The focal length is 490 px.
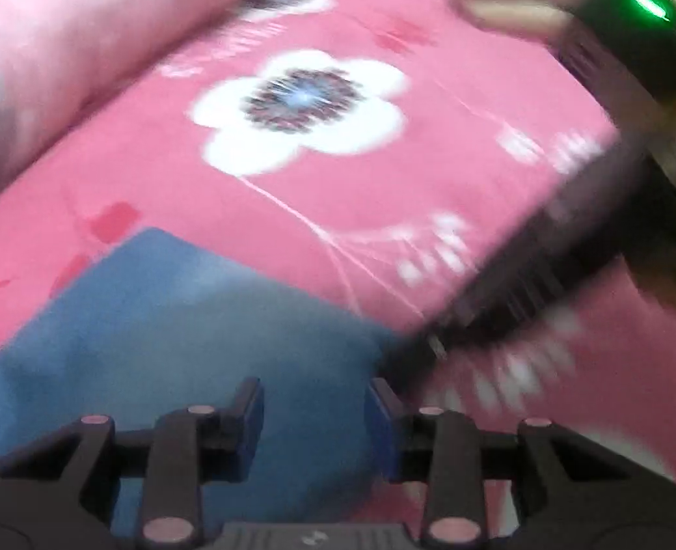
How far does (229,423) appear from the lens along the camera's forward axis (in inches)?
3.96

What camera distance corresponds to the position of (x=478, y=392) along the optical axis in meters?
0.232

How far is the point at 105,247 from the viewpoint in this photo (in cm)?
35.7

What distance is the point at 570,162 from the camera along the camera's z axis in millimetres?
350

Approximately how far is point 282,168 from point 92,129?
0.902 feet

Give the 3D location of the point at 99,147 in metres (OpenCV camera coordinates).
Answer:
(-0.256, -0.139, 0.471)

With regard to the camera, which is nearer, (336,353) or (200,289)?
(336,353)

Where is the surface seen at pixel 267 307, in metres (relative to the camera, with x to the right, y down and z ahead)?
(-0.035, 0.016, 0.243)

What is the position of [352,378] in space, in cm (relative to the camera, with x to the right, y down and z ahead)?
(0.6, 4.5, 21.1)

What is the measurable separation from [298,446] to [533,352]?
0.434 feet

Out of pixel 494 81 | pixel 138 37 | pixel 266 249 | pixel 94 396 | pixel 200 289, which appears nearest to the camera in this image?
pixel 94 396

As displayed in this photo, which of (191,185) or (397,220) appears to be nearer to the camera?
(397,220)

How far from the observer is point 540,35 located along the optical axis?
20.77 inches

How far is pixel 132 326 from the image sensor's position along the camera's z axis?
0.807 ft

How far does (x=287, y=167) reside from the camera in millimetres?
392

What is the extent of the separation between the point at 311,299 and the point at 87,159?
355 mm

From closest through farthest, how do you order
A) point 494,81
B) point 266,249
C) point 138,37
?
1. point 266,249
2. point 494,81
3. point 138,37

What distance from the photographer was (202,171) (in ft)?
1.336

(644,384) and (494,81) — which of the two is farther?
(494,81)

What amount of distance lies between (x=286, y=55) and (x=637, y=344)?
512mm

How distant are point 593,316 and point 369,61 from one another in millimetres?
400

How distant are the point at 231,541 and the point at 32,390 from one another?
21.7 cm

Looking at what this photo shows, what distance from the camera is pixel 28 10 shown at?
415mm
